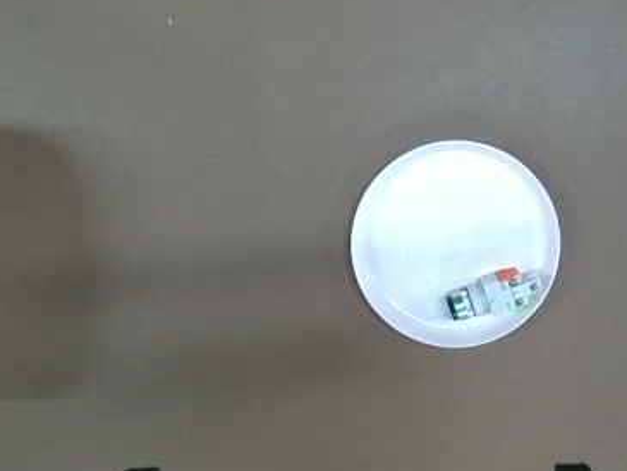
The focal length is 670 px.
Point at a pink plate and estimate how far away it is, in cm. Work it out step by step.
Location: (426, 207)
Endpoints: (351, 244), (560, 244)
Apparent size = 560 − 351 = 209 px
True size ≈ 18.6 cm
Distance from the camera = focal length × true size / apparent size = 670 × 18.6 / 209 = 59.6 cm
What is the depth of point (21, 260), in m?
0.617
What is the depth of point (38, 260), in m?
0.616
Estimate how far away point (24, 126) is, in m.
0.601
